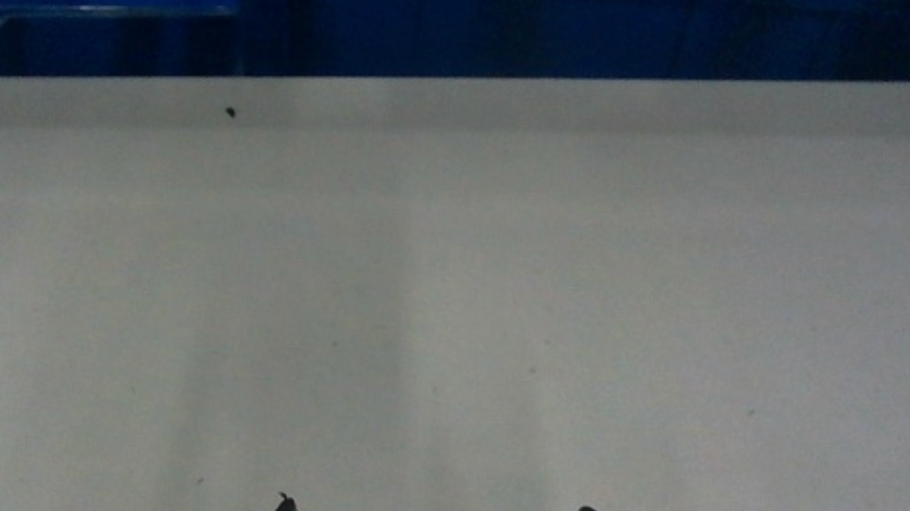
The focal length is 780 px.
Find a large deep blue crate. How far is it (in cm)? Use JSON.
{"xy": [585, 26], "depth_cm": 58.3}
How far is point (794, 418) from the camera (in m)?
0.243
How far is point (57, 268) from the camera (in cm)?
28.9
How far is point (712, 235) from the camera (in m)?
0.294
